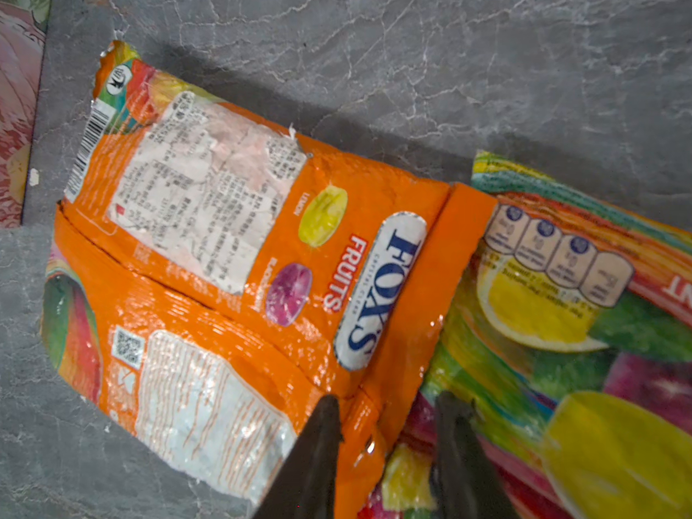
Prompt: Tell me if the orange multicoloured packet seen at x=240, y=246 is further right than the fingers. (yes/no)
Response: no

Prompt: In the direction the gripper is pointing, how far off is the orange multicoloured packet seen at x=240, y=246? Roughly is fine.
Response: approximately 3 centimetres

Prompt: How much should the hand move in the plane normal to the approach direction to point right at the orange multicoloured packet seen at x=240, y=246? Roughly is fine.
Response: 4 centimetres left, 3 centimetres up

